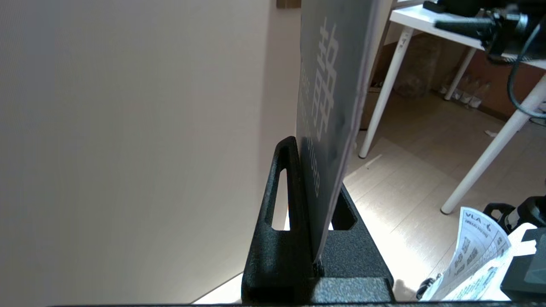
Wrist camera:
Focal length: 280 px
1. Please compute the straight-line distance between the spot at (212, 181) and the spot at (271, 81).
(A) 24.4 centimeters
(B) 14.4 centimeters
(A) 24.4 centimeters
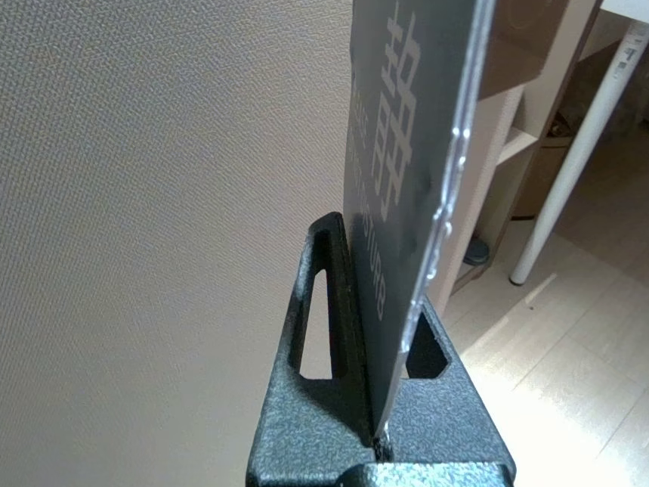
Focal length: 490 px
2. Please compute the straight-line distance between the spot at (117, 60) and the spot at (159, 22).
1.7 centimeters
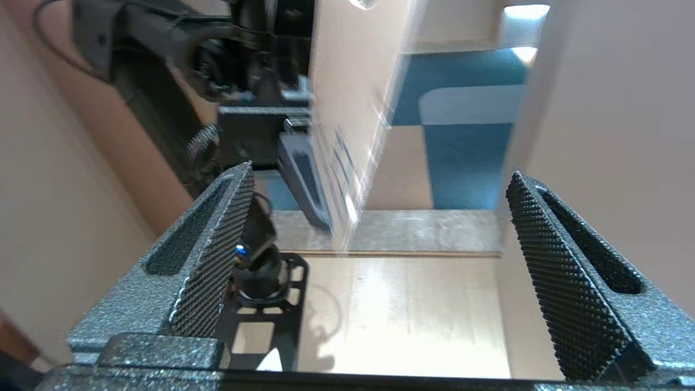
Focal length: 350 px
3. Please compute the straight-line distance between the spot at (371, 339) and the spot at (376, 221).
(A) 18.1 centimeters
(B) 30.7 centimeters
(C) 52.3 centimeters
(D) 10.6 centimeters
(C) 52.3 centimeters
